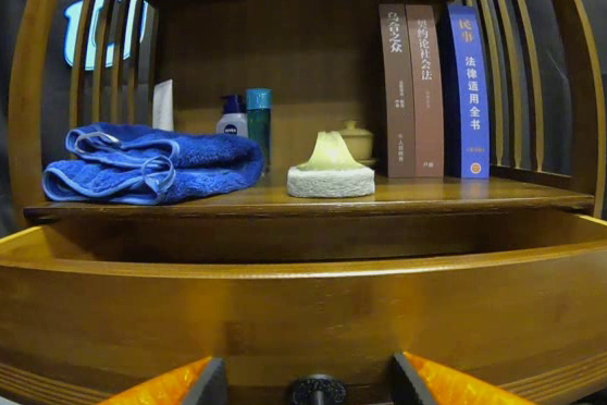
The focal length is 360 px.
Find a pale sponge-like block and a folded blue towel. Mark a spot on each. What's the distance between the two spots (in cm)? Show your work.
Pale sponge-like block: at (332, 170), depth ≈ 27.9 cm
Folded blue towel: at (152, 166), depth ≈ 27.6 cm
Difference across the image ≈ 14.9 cm
Depth difference = 27.9 − 27.6 = 0.3 cm
Distance = √(difference across the image² + depth difference²) = √(14.9² + 0.3²) = 14.9 cm
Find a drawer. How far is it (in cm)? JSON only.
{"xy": [310, 315], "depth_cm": 13.5}
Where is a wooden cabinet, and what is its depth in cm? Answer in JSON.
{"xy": [32, 81], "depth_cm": 23.7}
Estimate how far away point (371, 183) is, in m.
0.285
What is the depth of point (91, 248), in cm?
32.2
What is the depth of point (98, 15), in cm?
34.4
